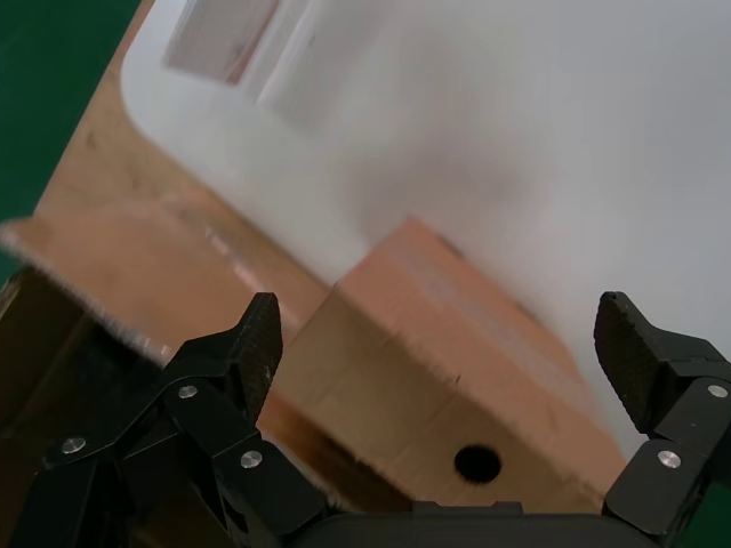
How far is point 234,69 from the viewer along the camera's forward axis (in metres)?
0.373

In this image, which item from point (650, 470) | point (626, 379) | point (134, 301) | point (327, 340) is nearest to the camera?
point (650, 470)

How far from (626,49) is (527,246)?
0.525 ft

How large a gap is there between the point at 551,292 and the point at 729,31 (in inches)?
8.93

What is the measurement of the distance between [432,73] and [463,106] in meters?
0.034

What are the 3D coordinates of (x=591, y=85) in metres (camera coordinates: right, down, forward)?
(0.167, -0.140, 0.357)

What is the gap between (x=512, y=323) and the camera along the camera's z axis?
344 millimetres

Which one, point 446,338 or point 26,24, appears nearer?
point 446,338

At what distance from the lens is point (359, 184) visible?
0.405 m

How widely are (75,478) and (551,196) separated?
37.3cm

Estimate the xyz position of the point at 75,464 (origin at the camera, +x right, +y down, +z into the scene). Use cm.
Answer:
(-5.1, 3.3, 9.0)

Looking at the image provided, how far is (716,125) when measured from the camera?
0.354 m

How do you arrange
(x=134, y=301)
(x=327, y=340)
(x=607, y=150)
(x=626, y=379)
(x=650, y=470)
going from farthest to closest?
(x=607, y=150), (x=134, y=301), (x=327, y=340), (x=626, y=379), (x=650, y=470)

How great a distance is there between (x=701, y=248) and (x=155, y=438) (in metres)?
0.429

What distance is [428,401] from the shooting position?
186mm

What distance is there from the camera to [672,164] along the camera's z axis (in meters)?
0.367

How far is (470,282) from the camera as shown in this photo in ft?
1.178

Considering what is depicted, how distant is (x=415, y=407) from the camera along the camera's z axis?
0.188m

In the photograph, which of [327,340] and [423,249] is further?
[423,249]

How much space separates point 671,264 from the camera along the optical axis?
393 millimetres

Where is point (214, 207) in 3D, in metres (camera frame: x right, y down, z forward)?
(-0.123, -0.055, 0.417)

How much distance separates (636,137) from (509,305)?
161 millimetres

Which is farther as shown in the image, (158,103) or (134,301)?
(158,103)
